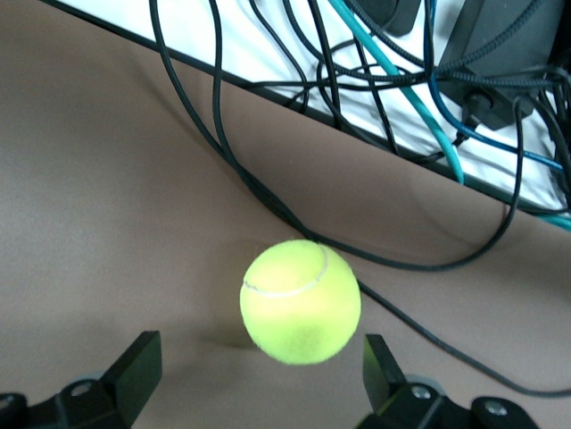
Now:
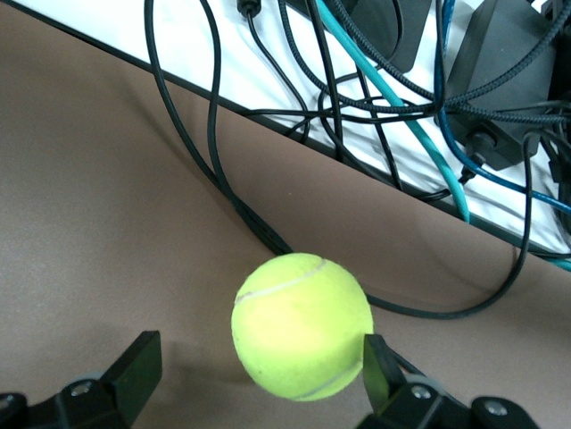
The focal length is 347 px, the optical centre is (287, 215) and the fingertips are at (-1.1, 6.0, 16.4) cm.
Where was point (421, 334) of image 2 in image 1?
[410, 285]
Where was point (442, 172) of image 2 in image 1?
[436, 136]
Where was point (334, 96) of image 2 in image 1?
[330, 67]
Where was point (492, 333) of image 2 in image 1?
[477, 283]
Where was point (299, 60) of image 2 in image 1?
[297, 30]
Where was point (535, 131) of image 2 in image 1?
[523, 96]
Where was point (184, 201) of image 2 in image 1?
[194, 172]
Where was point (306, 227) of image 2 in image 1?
[306, 191]
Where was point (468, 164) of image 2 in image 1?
[460, 128]
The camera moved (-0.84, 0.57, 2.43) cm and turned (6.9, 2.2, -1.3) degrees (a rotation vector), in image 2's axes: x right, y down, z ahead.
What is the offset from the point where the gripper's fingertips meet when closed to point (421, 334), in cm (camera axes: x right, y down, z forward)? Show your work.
Same point in image 1: (410, 285)
Lens distortion: small
With the camera's turn undone = (410, 285) rotated by (-6.9, -2.2, 1.3) degrees = (397, 331)
Parallax in x = 397 - 421 = -24 px
Pixels from centre = 397 - 287 = 110 px
Depth = (focal length · move right - pixels from centre · move ahead) / parallax = (347 · (-0.84) - 110 · 2.43) / (-24) = (-291.48 - 267.3) / (-24) = -558.78 / (-24) = 23.3 cm
Right of the camera = (x - centre x) · depth / focal length = (421 - 287) · 23.3 / 347 = 9.0 cm
Down from the camera = (y - centre y) · depth / focal length = (334 - 215) · 23.3 / 347 = 8.0 cm
From the fingertips = (right, down, depth) - fingertips = (9.0, 8.0, 23.3) - (-1.1, 6.0, 16.4) = (10.1, 2.0, 6.9) cm
Between the fingers? no
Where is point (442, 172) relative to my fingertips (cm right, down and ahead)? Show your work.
Same point in image 1: (436, 136)
Lens distortion: small
With the camera's turn undone = (436, 136) rotated by (-6.9, -2.2, 1.3) degrees = (419, 183)
Parallax in x = 419 - 442 = -23 px
Pixels from centre = 419 - 287 = 132 px
Depth = (focal length · move right - pixels from centre · move ahead) / parallax = (347 · (-0.84) - 132 · 2.43) / (-23) = (-291.48 - 320.76) / (-23) = -612.24 / (-23) = 26.6 cm
Right of the camera = (x - centre x) · depth / focal length = (442 - 287) · 26.6 / 347 = 11.9 cm
Down from the camera = (y - centre y) · depth / focal length = (172 - 215) · 26.6 / 347 = -3.3 cm
From the fingertips = (right, down, depth) - fingertips = (11.9, -3.3, 26.6) - (-1.1, 6.0, 16.4) = (13.0, -9.3, 10.2) cm
Between the fingers? no
